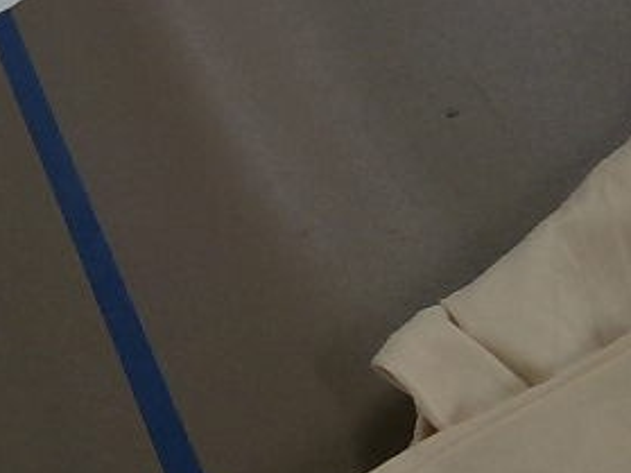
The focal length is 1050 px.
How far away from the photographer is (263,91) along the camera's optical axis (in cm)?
34.8

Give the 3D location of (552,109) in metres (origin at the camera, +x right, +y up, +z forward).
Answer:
(0.072, 0.039, 0.337)

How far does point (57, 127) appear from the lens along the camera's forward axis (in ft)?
1.14

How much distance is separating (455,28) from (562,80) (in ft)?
0.12

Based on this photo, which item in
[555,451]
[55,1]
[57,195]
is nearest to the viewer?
[555,451]

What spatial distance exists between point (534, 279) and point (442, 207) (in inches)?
1.78

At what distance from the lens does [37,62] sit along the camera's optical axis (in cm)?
36.1

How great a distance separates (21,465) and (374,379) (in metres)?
0.10

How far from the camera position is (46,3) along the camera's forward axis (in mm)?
372

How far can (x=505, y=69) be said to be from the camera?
343mm

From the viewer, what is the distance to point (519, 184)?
1.075ft

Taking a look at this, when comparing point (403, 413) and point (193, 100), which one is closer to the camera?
point (403, 413)

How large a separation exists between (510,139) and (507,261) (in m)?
0.05

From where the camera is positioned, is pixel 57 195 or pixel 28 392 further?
pixel 57 195

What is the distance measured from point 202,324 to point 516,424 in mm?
95

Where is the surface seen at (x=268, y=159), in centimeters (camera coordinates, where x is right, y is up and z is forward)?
(-1.5, 2.5, 33.7)

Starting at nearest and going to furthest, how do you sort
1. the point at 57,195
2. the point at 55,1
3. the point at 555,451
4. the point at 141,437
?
the point at 555,451
the point at 141,437
the point at 57,195
the point at 55,1

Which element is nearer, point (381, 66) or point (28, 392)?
point (28, 392)

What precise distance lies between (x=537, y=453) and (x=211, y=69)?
163mm

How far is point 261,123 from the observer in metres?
0.34

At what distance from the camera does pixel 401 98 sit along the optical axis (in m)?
0.34

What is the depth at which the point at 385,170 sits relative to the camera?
0.33 m

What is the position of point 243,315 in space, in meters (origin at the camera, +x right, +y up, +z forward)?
(-0.022, -0.024, 0.315)
